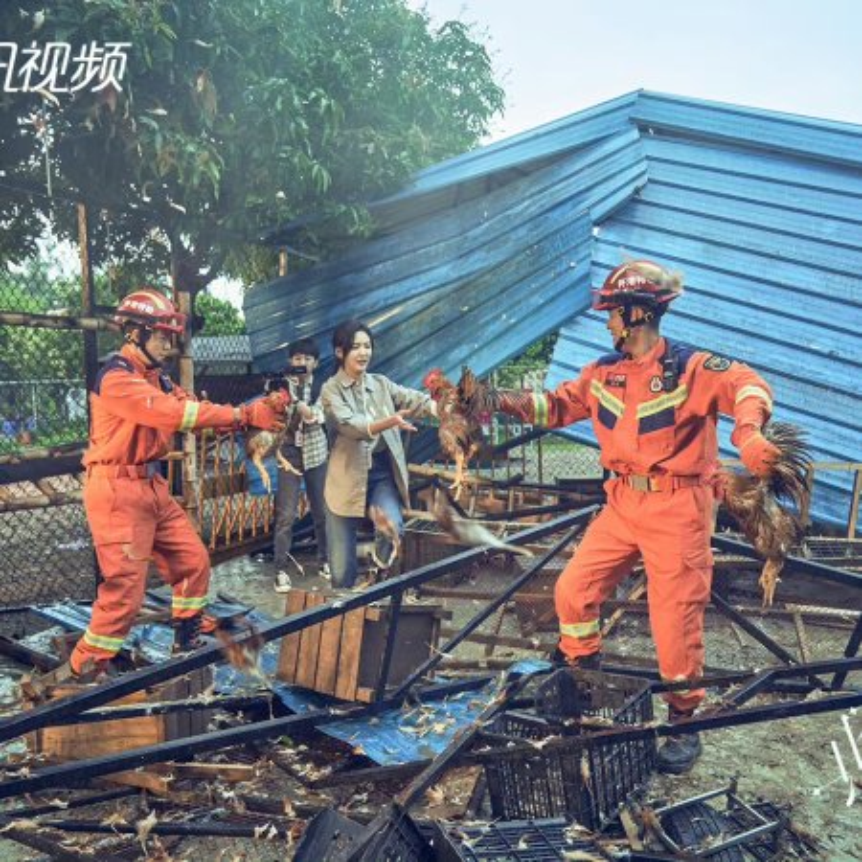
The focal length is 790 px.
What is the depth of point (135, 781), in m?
3.683
